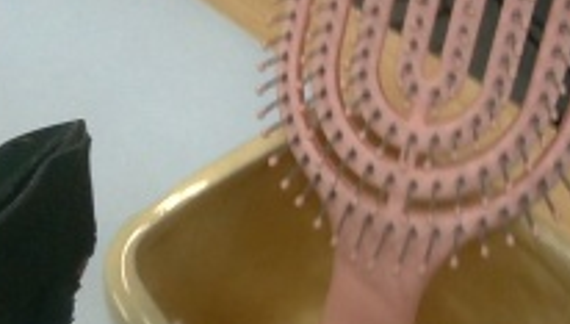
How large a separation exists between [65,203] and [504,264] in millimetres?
103

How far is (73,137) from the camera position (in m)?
0.085

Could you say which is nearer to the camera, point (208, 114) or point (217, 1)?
point (208, 114)

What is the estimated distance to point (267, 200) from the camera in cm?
15.3

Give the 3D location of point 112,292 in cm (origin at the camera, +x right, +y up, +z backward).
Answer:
(-3.3, -2.4, -11.5)

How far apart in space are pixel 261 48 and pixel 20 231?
287 mm

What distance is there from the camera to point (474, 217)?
118 mm

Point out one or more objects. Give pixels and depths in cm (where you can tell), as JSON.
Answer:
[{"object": "cup", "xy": [159, 270], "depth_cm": 13.3}, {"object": "brush", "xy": [474, 23]}]

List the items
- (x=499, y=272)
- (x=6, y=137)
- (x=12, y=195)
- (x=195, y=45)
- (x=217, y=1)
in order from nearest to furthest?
(x=12, y=195), (x=499, y=272), (x=6, y=137), (x=195, y=45), (x=217, y=1)

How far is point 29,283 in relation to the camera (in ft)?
0.240

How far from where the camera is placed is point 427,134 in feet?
0.382

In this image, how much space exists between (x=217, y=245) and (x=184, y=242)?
1.4 cm

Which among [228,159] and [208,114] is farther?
[208,114]

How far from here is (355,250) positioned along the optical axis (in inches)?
5.03

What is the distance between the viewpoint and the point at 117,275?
11.6 cm

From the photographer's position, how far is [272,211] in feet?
0.521

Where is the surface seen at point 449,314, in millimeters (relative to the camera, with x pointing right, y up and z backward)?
(46, -42, -171)
